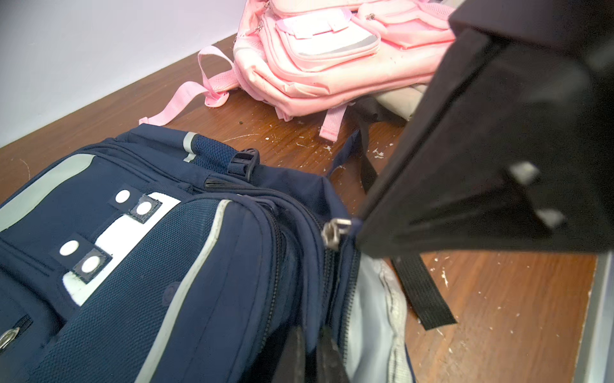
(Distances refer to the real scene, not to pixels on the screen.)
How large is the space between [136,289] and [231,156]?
0.433ft

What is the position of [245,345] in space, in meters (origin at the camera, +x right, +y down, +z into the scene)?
(-0.026, 0.060, 0.092)

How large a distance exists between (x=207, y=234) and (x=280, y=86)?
20.0cm

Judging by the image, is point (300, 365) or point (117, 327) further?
point (117, 327)

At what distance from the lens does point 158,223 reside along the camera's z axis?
149 millimetres

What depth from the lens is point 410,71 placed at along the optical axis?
0.828 ft

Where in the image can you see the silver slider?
(334,232)

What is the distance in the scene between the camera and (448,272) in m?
0.202

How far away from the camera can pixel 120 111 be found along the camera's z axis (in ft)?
1.178

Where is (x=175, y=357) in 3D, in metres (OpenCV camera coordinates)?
(-0.059, 0.068, 0.096)

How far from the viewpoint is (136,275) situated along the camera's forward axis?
0.423 feet

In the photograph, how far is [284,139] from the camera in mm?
298

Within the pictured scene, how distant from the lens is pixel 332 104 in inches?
10.48

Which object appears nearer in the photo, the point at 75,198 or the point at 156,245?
the point at 156,245

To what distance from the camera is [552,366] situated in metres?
0.165

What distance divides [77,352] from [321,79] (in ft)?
0.907

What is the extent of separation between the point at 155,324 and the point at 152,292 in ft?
0.060

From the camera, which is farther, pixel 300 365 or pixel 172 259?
pixel 172 259
